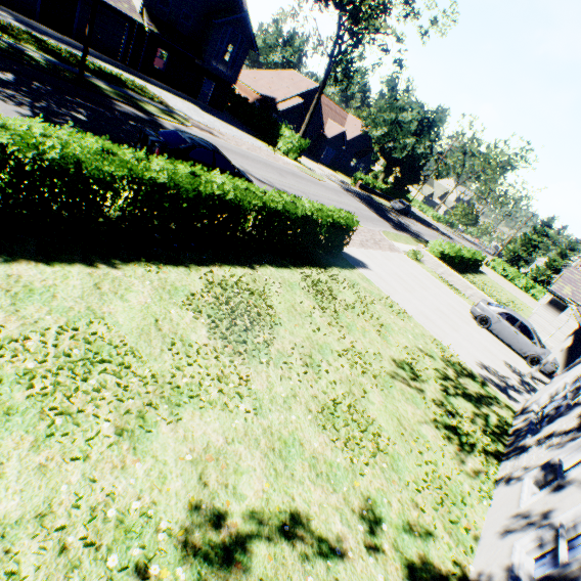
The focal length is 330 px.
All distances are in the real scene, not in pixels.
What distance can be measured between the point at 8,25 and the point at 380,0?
83.1ft

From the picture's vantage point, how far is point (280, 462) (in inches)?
201

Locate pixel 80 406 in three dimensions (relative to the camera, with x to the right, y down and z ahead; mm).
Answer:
(-2723, 1508, 4360)

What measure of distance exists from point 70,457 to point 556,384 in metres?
12.2

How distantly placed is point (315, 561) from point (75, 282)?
5818 mm

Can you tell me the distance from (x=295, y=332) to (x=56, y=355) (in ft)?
16.1

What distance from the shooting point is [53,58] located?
17.5 meters

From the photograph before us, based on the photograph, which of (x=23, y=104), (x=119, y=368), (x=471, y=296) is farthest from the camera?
(x=471, y=296)

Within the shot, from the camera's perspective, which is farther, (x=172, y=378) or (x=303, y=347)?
(x=303, y=347)

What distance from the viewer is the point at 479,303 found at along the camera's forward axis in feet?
58.5

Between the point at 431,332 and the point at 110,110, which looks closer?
the point at 431,332

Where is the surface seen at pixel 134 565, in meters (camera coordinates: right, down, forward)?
(-1.57, 2.78, 3.38)

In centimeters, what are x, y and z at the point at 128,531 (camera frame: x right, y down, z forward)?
(-173, 258, 357)

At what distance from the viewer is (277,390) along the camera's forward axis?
6.34 meters

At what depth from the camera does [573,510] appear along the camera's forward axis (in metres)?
4.26

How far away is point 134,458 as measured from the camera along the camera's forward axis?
417 centimetres

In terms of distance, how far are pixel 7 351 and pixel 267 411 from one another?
151 inches

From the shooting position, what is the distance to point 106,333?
5.47m

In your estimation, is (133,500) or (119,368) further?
(119,368)

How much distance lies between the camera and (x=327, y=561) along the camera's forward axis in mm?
4231

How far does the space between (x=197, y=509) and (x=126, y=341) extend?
2854 millimetres

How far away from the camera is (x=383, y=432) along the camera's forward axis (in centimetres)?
686

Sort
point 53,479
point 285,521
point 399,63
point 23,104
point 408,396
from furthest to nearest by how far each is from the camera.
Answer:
point 399,63, point 23,104, point 408,396, point 285,521, point 53,479
